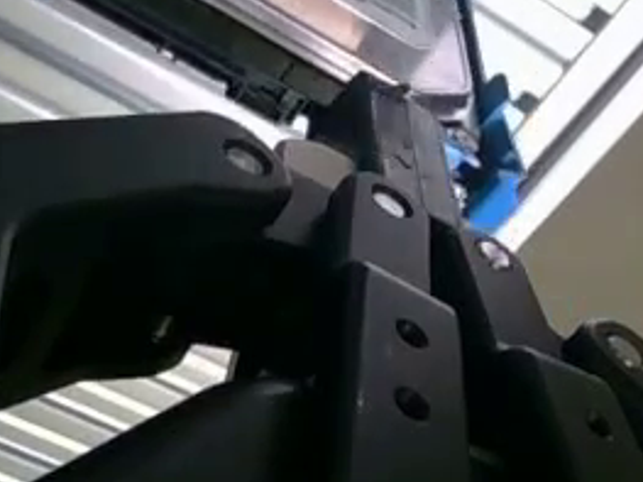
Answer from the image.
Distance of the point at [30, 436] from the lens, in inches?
It's roughly 18.6 in from the lens.
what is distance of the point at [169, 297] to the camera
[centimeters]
The depth is 11.0 cm.
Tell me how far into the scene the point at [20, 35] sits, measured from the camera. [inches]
I'd say 13.8 in.
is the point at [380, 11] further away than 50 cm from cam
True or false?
False
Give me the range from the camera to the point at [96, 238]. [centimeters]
Depth: 9.6 cm.
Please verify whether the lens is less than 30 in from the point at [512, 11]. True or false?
True
